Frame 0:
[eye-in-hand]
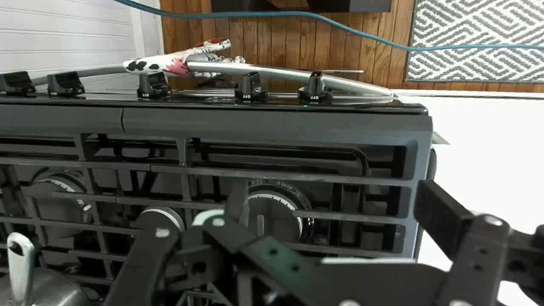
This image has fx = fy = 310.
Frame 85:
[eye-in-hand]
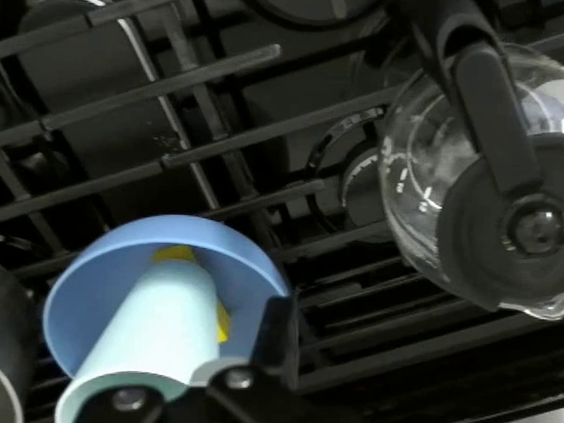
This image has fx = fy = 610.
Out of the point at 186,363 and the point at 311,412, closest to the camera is the point at 311,412.
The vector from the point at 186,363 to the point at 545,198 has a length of 8.3 inches.
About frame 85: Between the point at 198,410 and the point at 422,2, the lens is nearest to the point at 198,410.
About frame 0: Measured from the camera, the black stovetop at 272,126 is 14.5 inches away.
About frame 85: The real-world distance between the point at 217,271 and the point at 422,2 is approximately 10.1 inches.
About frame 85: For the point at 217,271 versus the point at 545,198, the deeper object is the point at 217,271.
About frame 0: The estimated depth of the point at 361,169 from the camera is 15.7 inches.
